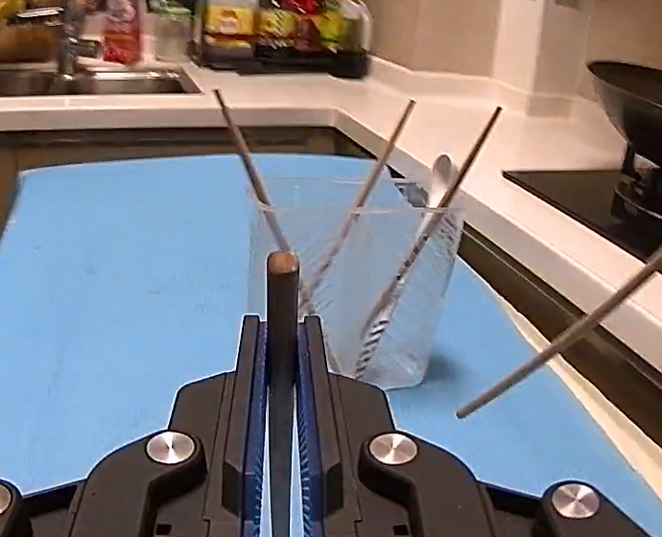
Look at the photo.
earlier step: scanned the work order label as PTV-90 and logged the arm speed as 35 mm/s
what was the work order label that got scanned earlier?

the work order label was PTV-90.

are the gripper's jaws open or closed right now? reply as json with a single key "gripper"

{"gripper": "closed"}

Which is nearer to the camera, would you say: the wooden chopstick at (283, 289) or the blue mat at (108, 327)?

the wooden chopstick

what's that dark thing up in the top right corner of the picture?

it's a black pan sitting over the stove.

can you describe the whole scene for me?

this is a kitchen with pale countertops, a sink and some bottles at the back, and a stove on the right. in the middle, a blue surface holds a clear plastic container with a few thin sticks and a spoon in it. a black gripper in the foreground is holding another stick upright, and one more stick is off to the right.

